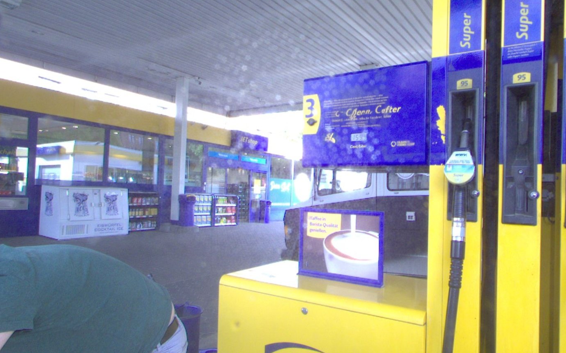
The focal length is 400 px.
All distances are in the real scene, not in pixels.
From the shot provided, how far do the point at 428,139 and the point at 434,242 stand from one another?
169 inches

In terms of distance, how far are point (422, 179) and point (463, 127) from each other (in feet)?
0.69

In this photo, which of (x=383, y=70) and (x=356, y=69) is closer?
(x=383, y=70)

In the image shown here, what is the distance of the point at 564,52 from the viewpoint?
1021 mm

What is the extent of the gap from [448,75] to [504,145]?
0.35m

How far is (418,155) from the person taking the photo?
140 cm

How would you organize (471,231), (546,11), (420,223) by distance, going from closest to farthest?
1. (546,11)
2. (471,231)
3. (420,223)

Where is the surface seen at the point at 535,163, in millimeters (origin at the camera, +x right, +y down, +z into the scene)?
(741, -37, 1132)

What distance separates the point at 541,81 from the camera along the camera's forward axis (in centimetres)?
115

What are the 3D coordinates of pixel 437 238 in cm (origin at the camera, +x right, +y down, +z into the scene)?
(202, 76, 504)

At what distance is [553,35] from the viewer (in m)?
1.19

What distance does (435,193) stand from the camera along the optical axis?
1407 millimetres

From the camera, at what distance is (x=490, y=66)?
1.09 m

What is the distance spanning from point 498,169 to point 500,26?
45 centimetres

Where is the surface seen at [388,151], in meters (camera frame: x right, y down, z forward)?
(0.34, -0.07, 1.24)

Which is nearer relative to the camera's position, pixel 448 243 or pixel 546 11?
pixel 546 11

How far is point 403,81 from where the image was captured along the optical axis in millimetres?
1259

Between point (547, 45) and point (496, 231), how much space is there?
3966mm

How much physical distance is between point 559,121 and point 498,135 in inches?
11.6

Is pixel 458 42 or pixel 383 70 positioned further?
pixel 383 70

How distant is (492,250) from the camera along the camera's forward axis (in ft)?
15.3

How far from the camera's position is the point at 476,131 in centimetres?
134

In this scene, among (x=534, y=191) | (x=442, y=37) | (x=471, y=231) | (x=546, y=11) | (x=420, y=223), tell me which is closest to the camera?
(x=534, y=191)
